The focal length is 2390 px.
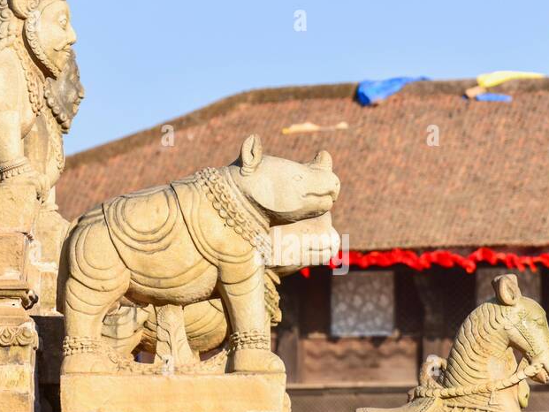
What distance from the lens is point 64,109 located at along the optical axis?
576 inches

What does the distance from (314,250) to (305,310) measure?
73.6 ft

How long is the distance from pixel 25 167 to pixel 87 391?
5.16 ft

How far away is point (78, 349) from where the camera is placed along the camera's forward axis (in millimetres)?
12735

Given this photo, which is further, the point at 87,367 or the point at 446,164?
the point at 446,164

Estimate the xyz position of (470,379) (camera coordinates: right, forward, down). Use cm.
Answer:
(112, 1359, 99)

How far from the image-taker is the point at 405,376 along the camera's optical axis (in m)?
35.2

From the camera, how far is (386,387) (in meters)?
34.9

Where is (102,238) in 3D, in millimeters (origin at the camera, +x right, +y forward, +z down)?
(-918, 12763, 172)

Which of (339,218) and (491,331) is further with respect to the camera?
(339,218)

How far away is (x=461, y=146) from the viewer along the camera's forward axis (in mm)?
38528

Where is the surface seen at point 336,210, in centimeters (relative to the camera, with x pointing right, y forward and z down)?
(94, 3651, 7)

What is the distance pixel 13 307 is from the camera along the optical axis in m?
13.3

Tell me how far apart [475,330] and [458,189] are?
23.1 m

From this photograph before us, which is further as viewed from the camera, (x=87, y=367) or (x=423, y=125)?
(x=423, y=125)

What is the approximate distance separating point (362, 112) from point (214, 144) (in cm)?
255

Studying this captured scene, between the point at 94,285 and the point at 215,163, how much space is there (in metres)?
26.5

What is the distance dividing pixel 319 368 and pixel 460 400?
71.8 feet

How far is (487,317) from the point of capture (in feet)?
45.3

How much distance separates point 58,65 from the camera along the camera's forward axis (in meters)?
14.0

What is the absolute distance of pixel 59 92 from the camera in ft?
47.5
